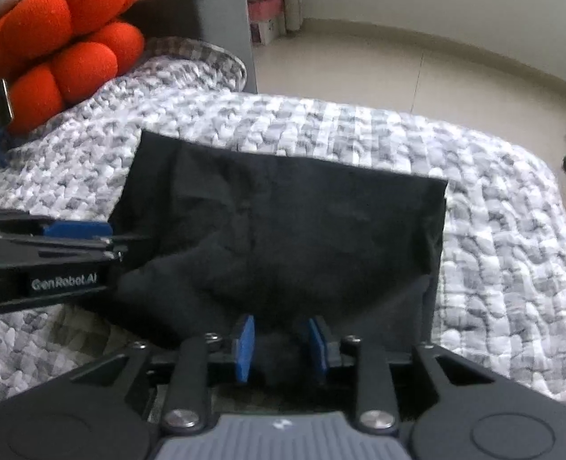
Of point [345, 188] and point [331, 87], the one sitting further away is point [331, 87].
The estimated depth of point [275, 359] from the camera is fifteen centimetres.
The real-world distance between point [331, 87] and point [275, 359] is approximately one hundred thirty-four centimetres.
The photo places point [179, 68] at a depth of fifty-three centimetres.
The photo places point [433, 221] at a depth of twenty centimetres.
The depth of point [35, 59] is forty centimetres.
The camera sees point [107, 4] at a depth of forty-one centimetres.
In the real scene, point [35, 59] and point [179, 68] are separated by twenty-seven centimetres, point to point.
